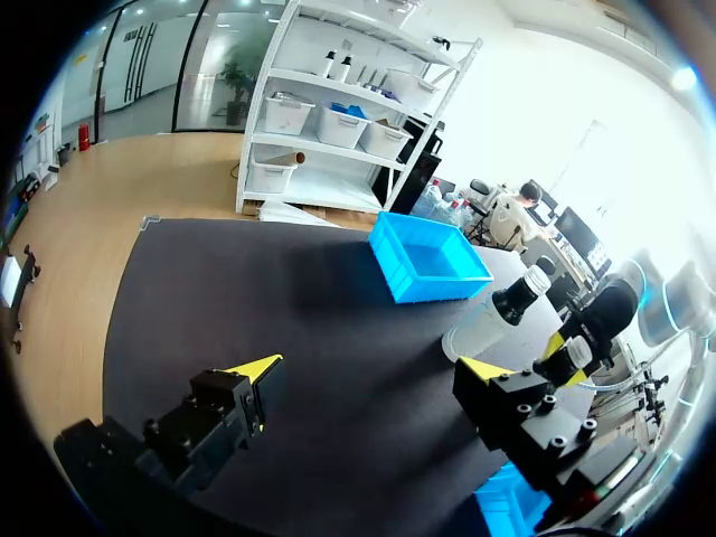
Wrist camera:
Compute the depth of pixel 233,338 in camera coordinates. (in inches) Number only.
9.6
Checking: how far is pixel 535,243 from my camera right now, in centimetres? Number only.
212.7
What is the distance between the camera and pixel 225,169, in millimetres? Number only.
1704
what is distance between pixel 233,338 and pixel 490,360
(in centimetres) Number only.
43.6
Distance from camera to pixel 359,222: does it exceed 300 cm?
no
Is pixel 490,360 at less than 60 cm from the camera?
yes
